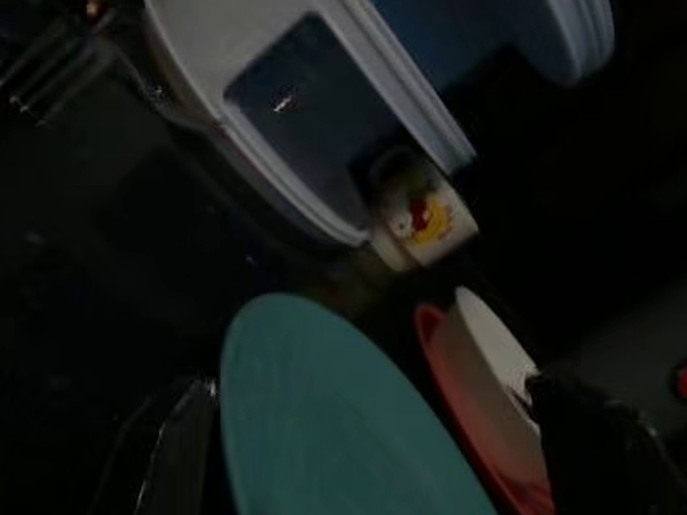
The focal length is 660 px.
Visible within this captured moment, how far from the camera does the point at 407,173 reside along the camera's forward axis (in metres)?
0.561

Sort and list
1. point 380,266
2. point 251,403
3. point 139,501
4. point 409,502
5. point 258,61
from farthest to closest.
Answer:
point 380,266
point 258,61
point 409,502
point 251,403
point 139,501

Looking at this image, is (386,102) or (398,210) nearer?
(386,102)

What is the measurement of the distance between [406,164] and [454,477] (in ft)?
0.989

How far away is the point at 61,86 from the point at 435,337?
0.909 ft

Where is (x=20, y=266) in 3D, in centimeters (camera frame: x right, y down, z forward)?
(-9.5, 0.3, 18.9)

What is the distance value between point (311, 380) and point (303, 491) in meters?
0.063

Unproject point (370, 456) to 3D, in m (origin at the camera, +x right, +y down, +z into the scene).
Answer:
(0.012, 0.091, 0.294)

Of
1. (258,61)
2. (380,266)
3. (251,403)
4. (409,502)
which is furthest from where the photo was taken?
(380,266)

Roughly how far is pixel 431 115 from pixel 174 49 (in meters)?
0.154

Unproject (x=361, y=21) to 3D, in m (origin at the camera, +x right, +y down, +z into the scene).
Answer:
(0.009, -0.126, 0.356)

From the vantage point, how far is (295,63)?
0.389m

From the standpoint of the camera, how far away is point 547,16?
1.229 ft

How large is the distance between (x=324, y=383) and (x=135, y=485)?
220 millimetres

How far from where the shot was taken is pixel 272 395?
0.789ft

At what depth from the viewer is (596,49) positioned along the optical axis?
0.399 m

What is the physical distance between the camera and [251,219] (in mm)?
358

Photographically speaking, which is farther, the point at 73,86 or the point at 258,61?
the point at 258,61

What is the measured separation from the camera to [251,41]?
37.4 centimetres

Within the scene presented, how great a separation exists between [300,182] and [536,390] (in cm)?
32.6

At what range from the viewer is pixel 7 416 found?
153 millimetres

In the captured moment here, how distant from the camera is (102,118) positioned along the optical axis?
28.1 cm

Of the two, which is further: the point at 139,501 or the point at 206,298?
the point at 206,298
